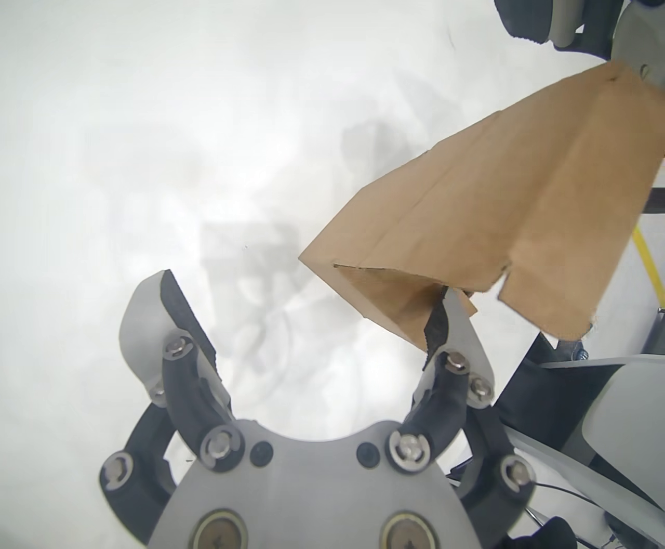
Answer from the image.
- the surface at (x=503, y=478) / the carton at (x=494, y=218) distance: 2.6 inches
- measured depth of the surface at (x=190, y=321): 3.5 inches
- point-to-point distance the surface at (x=251, y=537)–the surface at (x=472, y=30): 14.8 inches
- measured depth of the carton at (x=494, y=218): 2.3 inches
- direct distance the surface at (x=516, y=72)–the surface at (x=51, y=182): 16.5 inches
- the surface at (x=503, y=478)-the surface at (x=280, y=261) closer to camera: the surface at (x=503, y=478)
- depth margin the surface at (x=472, y=30) over the surface at (x=251, y=537): 6.9 inches
- range to the surface at (x=516, y=72): 9.4 inches
